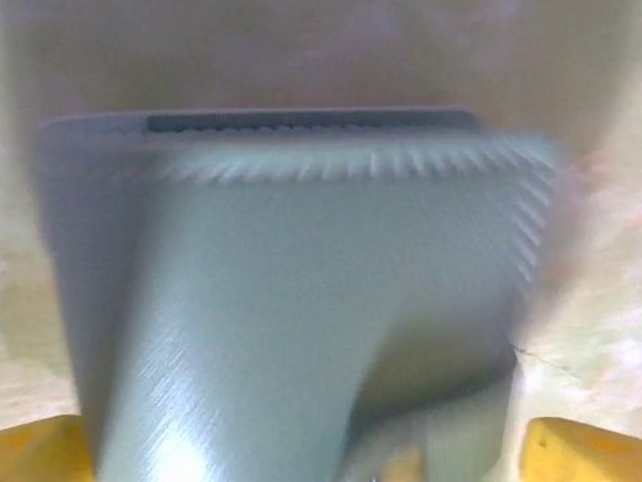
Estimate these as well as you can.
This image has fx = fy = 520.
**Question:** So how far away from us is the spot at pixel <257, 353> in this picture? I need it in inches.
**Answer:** About 2.8 in from the camera.

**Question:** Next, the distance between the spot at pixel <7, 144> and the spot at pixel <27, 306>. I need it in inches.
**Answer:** It's about 1.1 in.

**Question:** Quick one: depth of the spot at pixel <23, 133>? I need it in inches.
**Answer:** Its depth is about 3.2 in.

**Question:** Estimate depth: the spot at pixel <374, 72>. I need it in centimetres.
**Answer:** Around 9.2 cm.

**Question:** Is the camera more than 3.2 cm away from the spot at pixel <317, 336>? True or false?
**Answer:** true

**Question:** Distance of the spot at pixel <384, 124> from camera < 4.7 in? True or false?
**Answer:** true

